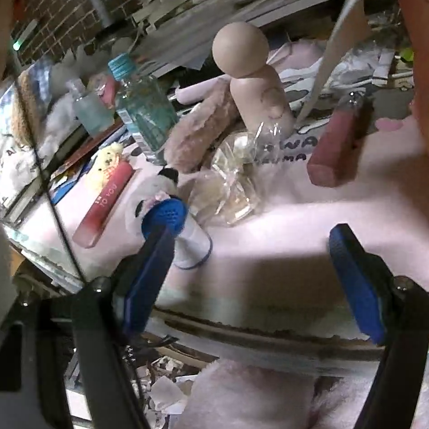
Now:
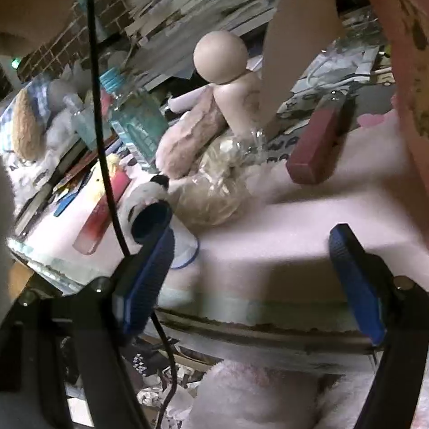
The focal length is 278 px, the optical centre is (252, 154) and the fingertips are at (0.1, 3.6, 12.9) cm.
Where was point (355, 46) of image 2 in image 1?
[371, 49]
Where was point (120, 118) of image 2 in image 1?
[128, 106]
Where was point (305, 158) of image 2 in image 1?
[325, 159]
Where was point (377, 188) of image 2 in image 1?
[397, 194]
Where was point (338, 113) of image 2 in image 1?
[357, 115]
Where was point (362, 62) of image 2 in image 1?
[378, 65]
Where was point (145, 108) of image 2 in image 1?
[154, 97]
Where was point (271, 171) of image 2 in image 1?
[288, 170]
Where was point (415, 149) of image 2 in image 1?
out of view
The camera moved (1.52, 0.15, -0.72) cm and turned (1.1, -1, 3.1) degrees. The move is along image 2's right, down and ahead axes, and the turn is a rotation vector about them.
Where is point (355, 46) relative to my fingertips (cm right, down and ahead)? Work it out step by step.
Same point in image 1: (371, 49)
Lens distortion: too large to triangulate
Estimated depth ~ 29.7 cm
Right of the camera ~ 12.2 cm
Down from the camera ~ -12.9 cm
From the fingertips = (right, down, depth) - fingertips = (12.2, -12.9, 29.7) - (0.1, 3.6, 12.9) = (12.1, -16.5, 16.8) cm
Between the fingers? no
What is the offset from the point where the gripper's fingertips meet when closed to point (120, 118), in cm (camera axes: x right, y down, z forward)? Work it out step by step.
Same point in image 1: (128, 106)
Lens distortion: too large to triangulate
Estimated depth ~ 24.2 cm
Right of the camera ~ -12.7 cm
Down from the camera ~ -3.5 cm
From the fingertips = (right, down, depth) - fingertips = (-12.7, -3.5, 24.2) - (0.1, 3.6, 12.9) = (-12.8, -7.1, 11.3) cm
Between the fingers? no
